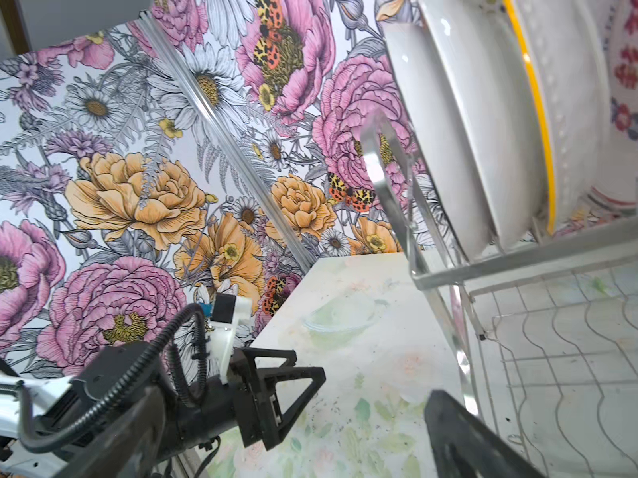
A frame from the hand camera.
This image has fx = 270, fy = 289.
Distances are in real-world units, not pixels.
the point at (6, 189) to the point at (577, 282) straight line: 117.3 cm
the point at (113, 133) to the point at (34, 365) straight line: 59.0 cm
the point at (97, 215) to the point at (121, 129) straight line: 24.5 cm
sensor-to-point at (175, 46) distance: 83.8 cm
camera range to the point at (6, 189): 56.6 cm
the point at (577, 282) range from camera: 48.5 cm
